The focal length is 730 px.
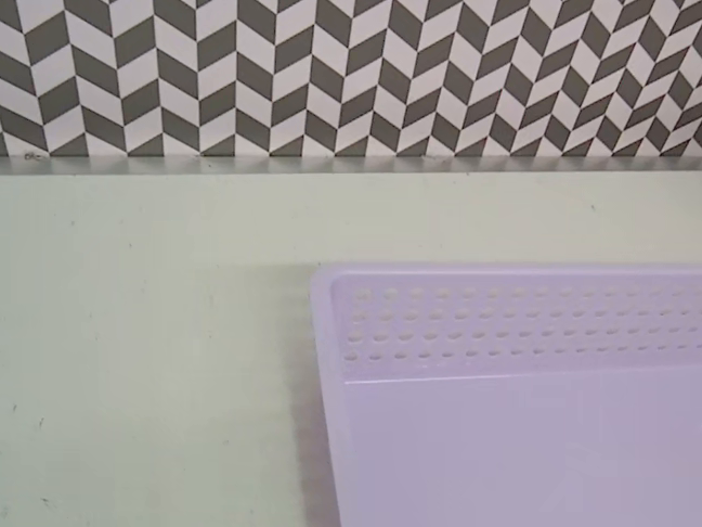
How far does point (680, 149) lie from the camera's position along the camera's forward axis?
66.6 cm

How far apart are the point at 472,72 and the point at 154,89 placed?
227 mm

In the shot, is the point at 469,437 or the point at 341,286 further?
the point at 469,437

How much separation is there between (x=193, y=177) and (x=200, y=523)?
245 mm

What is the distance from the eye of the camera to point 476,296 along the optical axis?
0.404m

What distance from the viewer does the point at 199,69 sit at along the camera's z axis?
51.1cm

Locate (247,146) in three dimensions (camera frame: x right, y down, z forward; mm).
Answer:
(-73, -75, 558)

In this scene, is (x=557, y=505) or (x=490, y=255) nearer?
(x=557, y=505)

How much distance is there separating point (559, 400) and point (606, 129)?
266mm

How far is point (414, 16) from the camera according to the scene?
51.9 cm

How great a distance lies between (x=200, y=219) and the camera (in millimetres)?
500

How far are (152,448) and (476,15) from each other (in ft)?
1.138

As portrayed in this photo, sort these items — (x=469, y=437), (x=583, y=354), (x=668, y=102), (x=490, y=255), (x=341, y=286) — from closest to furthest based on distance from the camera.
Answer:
(x=341, y=286)
(x=469, y=437)
(x=583, y=354)
(x=490, y=255)
(x=668, y=102)

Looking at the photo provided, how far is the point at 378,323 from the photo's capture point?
405 mm

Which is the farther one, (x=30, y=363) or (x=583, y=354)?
(x=583, y=354)

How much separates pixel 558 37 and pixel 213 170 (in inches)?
10.52

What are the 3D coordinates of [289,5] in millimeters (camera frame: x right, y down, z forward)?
(-36, -149, 494)

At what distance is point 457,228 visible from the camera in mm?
537

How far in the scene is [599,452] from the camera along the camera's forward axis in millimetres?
425

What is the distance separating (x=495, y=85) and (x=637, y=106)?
134mm

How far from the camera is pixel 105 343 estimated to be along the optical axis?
0.422 metres

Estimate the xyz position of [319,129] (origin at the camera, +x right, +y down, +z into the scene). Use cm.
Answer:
(-2.0, -8.8, 56.1)

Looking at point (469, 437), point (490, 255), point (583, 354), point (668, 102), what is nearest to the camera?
point (469, 437)
